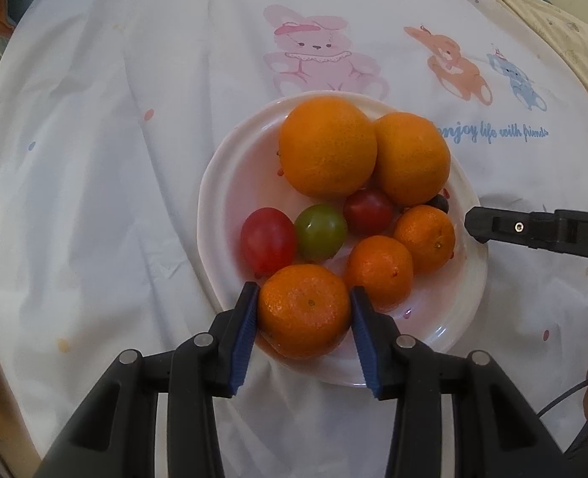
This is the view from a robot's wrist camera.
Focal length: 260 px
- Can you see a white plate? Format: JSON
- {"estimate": true}
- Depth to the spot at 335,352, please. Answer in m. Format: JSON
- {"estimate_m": 0.130}
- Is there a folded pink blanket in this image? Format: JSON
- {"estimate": false}
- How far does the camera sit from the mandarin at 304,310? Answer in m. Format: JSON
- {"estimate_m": 0.100}
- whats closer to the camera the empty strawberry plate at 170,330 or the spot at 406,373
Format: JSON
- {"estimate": null}
